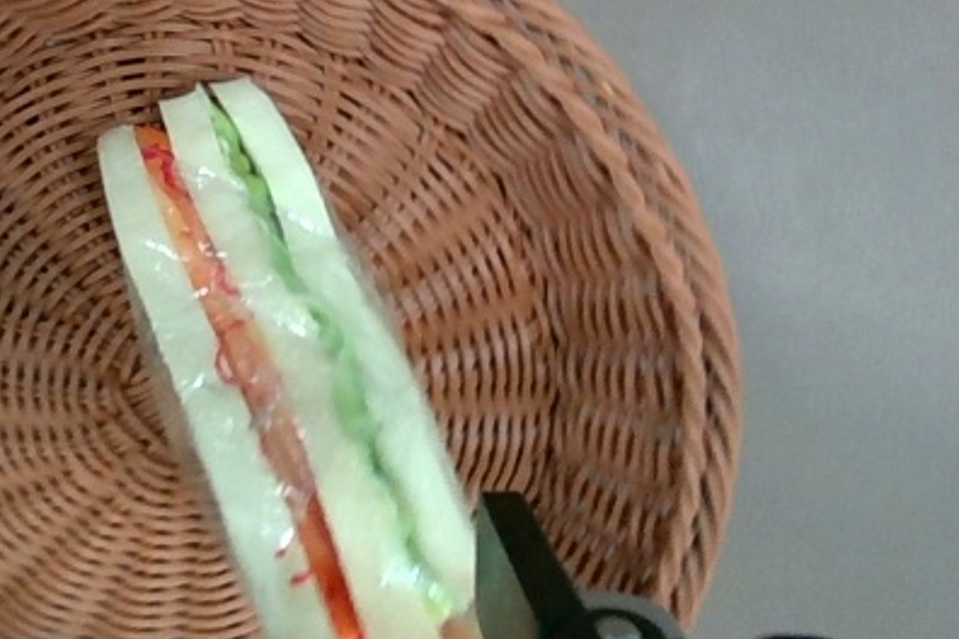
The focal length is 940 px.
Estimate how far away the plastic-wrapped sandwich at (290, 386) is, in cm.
19.6
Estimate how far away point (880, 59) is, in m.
0.289
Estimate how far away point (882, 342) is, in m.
0.302
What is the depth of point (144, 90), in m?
0.270
